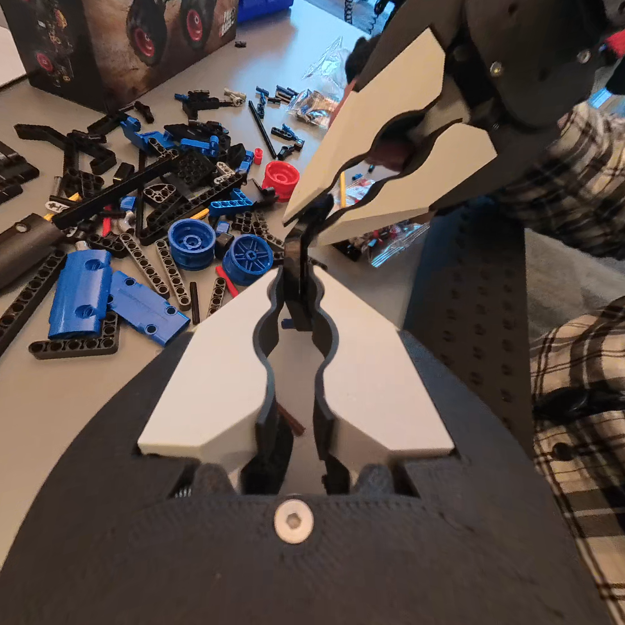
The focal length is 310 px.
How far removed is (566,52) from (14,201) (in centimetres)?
32.0

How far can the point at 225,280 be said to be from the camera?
216 mm

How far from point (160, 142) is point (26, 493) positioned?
263mm

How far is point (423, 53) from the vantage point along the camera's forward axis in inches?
5.41

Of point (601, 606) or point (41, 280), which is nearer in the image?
point (601, 606)

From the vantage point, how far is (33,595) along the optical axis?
4.4 cm

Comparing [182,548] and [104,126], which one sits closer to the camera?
[182,548]

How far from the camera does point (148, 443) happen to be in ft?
0.21

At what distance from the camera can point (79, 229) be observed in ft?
0.64

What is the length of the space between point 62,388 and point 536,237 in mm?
2257

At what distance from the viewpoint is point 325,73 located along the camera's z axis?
440mm

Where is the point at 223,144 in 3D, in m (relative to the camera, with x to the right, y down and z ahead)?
(-0.083, -0.156, 0.283)

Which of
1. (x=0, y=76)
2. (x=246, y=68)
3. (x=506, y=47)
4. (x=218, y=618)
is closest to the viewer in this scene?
(x=218, y=618)

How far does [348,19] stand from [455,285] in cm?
219.0

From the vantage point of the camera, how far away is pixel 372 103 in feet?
0.46

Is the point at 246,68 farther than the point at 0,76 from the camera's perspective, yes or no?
Yes

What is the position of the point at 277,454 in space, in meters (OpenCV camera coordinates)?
(-0.020, 0.078, 0.175)

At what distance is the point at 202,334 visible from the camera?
3.63 inches

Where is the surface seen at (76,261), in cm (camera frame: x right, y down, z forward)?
(-14.1, -3.1, 17.9)

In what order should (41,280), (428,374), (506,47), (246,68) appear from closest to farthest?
(428,374)
(506,47)
(41,280)
(246,68)

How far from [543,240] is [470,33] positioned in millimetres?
2155

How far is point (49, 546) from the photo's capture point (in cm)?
4.9

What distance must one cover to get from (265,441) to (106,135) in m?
0.30
